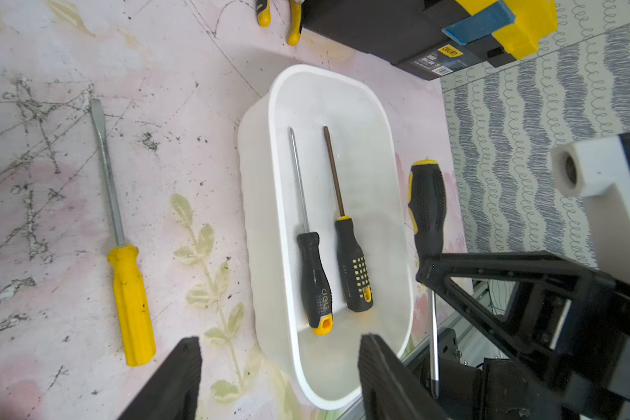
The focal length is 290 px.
Which way the black-handled screwdriver at (313,276) moves to reach the yellow screwdriver at (130,293), left or right in the image: left.
toward the black-handled screwdriver at (313,276), the camera-relative depth direction for the yellow screwdriver at (130,293): farther
